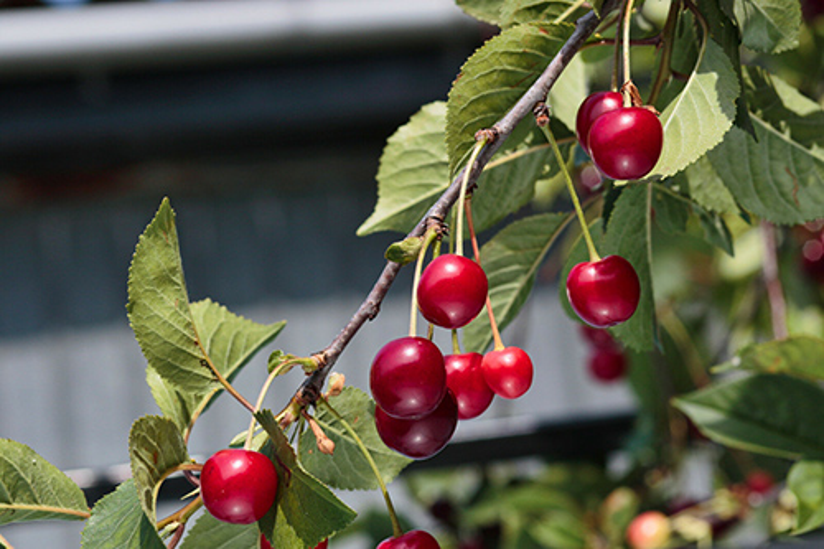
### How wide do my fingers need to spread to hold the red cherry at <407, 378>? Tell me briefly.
Maybe 1.9 cm.

